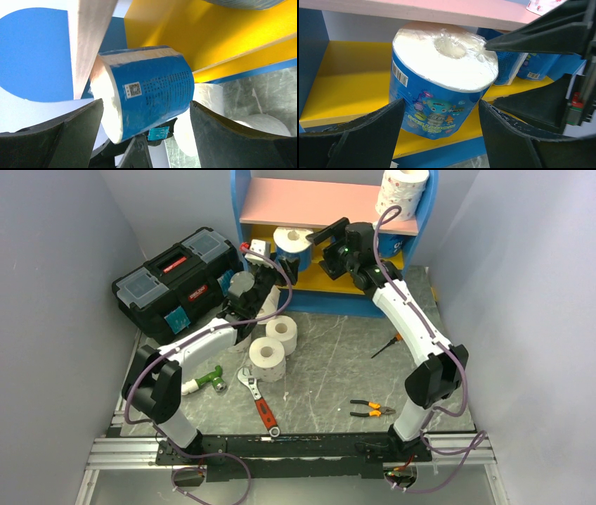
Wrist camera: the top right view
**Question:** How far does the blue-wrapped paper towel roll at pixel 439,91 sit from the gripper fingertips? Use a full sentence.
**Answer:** The blue-wrapped paper towel roll at pixel 439,91 lies roughly 4 centimeters from the fingertips.

